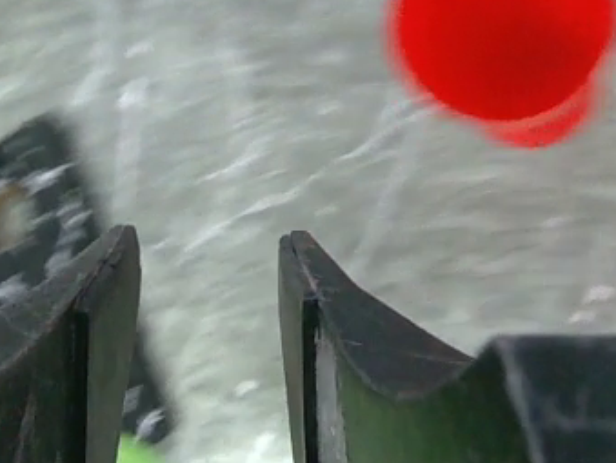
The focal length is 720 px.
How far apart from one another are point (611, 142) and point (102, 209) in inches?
13.76

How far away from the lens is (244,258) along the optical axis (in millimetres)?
493

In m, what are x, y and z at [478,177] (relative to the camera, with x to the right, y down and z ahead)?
(0.101, -0.034, 0.438)

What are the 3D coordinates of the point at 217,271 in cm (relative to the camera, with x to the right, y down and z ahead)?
(-6.4, 2.7, 50.1)

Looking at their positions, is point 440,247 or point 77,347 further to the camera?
point 440,247

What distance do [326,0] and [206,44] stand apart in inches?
3.70

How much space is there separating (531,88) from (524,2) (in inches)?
1.88

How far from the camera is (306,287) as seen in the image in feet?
0.36

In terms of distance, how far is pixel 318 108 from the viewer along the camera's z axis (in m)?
0.47

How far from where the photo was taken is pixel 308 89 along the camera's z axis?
476 millimetres

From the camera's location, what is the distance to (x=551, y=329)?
42.6cm

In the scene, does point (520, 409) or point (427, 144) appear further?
point (427, 144)

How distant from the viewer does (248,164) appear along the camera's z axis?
49.2 centimetres

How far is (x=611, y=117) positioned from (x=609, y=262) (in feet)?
0.27

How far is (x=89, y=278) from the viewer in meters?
0.11

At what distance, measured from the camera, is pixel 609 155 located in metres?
0.41

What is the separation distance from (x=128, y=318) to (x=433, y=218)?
0.33 meters

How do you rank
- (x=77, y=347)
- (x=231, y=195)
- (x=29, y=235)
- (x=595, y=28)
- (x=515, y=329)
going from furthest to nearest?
(x=29, y=235) → (x=231, y=195) → (x=515, y=329) → (x=595, y=28) → (x=77, y=347)

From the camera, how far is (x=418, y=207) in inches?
17.76

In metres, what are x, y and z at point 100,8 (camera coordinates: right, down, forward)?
(-0.163, -0.176, 0.536)

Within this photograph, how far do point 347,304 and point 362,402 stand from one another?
0.03 metres

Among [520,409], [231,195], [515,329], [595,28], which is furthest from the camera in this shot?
[231,195]
